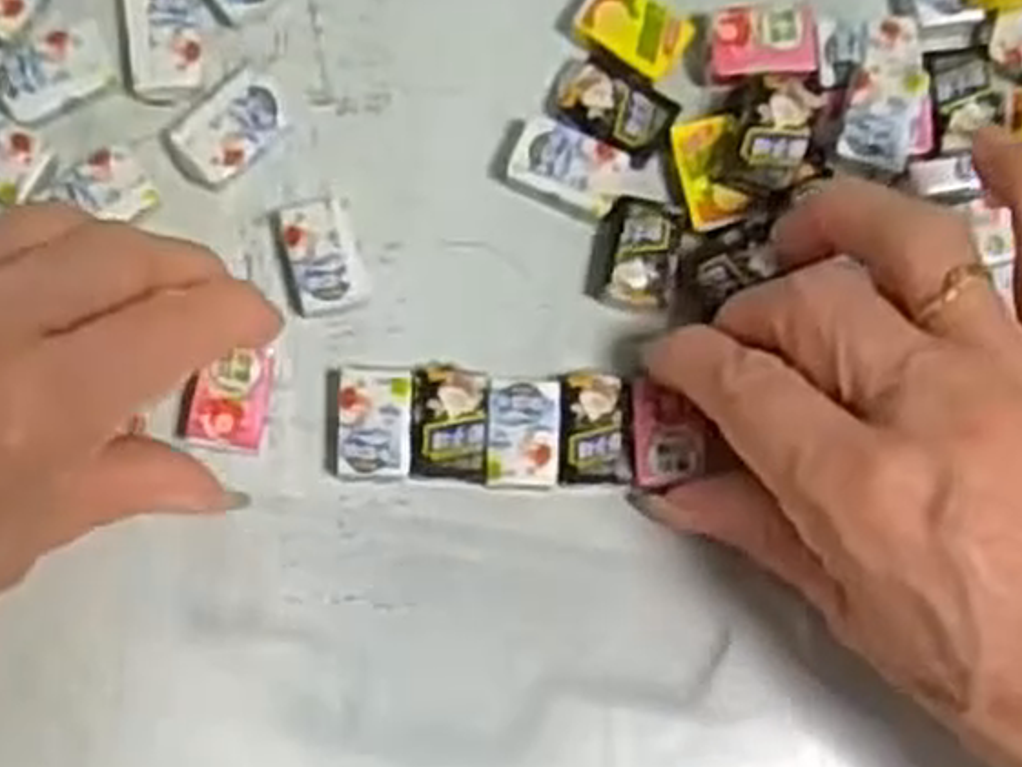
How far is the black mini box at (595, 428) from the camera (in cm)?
33.5
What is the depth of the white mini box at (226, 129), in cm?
33.6
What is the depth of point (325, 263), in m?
0.330
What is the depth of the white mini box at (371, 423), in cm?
33.2
